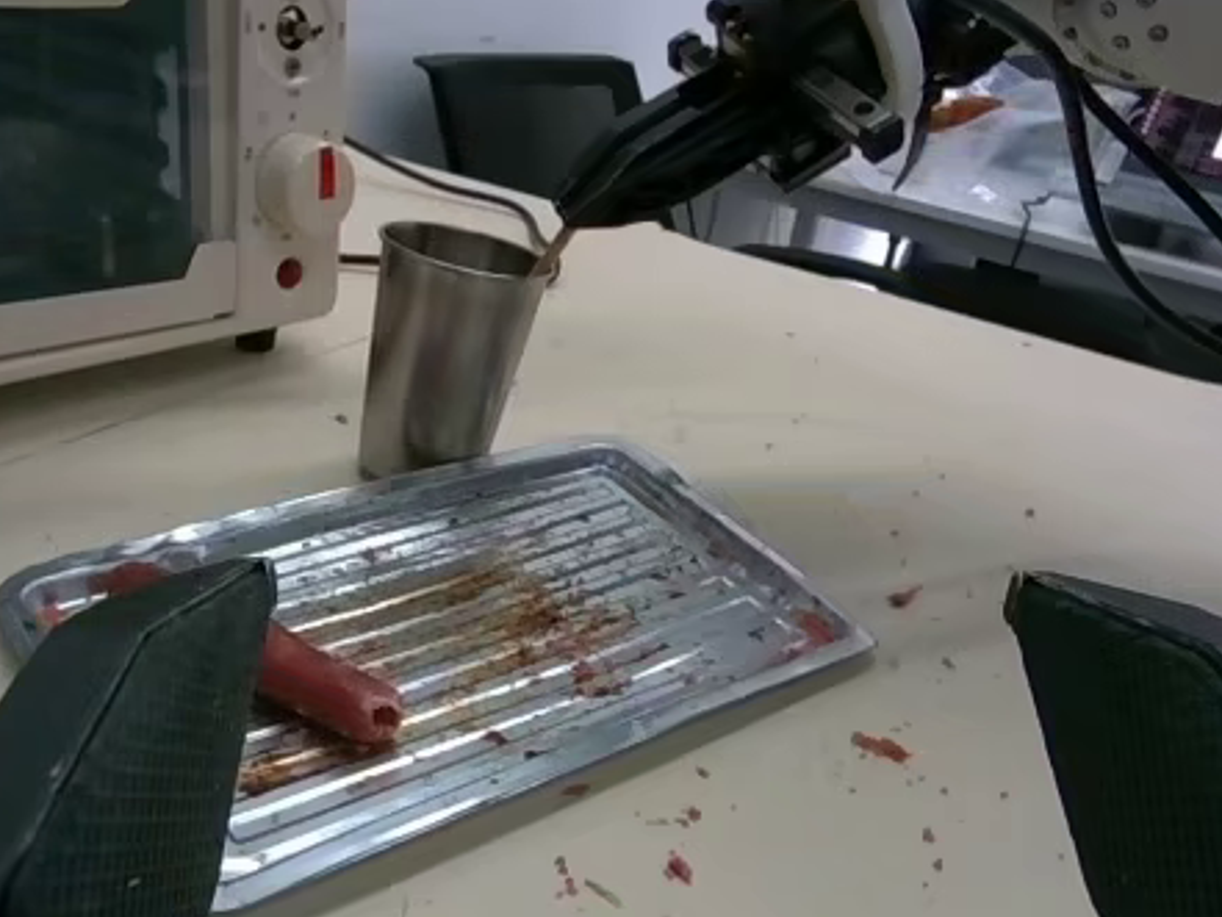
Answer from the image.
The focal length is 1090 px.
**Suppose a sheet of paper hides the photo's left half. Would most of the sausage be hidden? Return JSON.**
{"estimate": "yes"}

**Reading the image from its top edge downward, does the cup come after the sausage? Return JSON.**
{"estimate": "no"}

